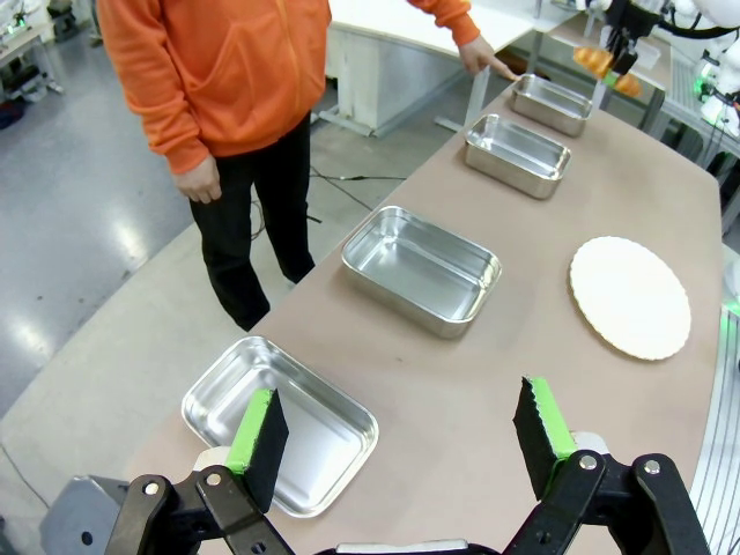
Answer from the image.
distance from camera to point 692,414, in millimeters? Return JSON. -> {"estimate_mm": 443}
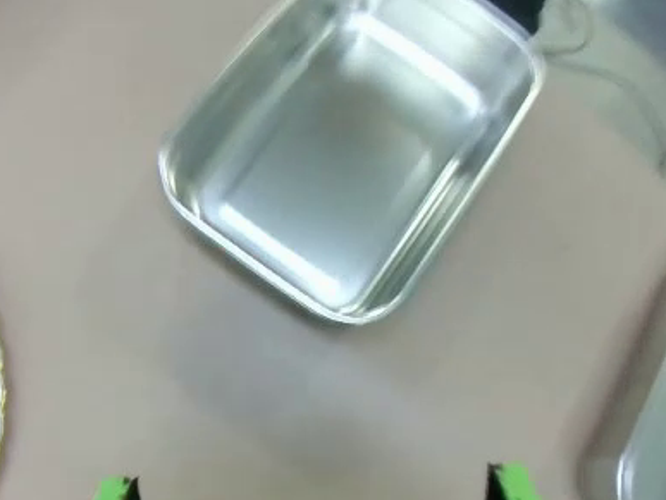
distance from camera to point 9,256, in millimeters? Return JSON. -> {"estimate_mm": 297}
